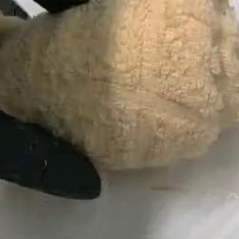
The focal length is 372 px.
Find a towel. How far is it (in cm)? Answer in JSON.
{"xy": [156, 74], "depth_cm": 10.6}
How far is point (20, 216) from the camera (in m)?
0.148
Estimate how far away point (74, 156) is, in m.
0.112
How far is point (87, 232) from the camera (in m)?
0.132
